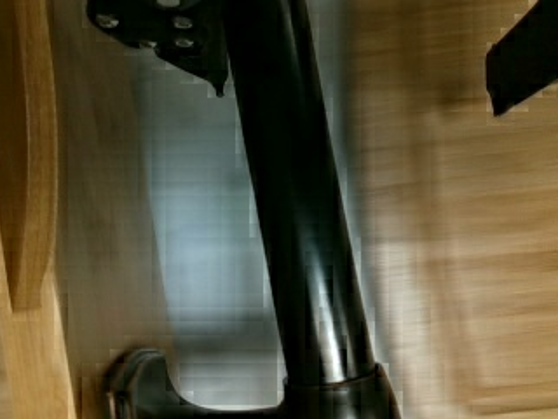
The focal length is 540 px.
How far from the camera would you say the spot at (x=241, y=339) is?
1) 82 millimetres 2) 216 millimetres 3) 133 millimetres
2)
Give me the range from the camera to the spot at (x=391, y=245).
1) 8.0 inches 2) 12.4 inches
1)
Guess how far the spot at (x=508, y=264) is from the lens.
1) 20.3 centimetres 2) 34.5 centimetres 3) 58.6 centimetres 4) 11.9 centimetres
1)
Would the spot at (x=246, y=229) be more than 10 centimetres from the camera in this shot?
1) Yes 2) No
1)
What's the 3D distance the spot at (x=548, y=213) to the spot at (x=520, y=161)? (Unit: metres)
0.022 metres
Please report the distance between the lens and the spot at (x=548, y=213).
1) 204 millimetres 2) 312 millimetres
1)
